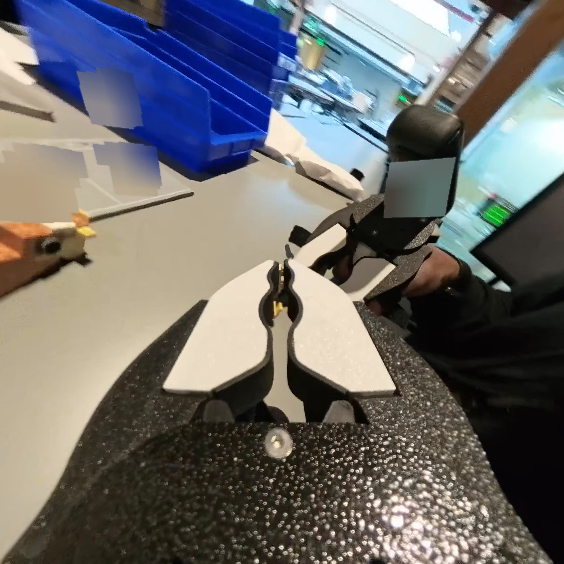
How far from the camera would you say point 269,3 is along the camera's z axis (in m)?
4.650

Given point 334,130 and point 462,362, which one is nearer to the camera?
point 462,362

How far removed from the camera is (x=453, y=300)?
27.3 centimetres

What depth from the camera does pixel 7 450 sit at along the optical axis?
0.105 metres

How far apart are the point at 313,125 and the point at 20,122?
1.400 m

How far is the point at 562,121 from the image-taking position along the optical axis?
3.148 metres

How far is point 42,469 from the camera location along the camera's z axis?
0.346 feet

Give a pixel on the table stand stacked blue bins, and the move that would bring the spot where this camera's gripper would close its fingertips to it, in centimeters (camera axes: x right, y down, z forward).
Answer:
(171, 91), offset (-13.3, -21.9, 14.3)

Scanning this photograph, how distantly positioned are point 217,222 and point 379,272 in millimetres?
193

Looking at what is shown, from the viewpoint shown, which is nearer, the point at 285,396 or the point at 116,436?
the point at 116,436

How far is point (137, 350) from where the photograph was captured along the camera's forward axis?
0.154m

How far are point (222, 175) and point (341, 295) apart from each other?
1.142 feet

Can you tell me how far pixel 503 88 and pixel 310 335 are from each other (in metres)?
1.803

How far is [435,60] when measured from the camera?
4.327 metres

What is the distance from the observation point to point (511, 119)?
371.7cm

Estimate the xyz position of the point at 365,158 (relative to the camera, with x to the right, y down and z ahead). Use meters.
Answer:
(0.476, -0.703, 1.349)

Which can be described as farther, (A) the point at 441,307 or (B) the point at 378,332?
(A) the point at 441,307

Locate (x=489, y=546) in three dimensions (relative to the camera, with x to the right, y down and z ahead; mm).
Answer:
(33, 42, 37)
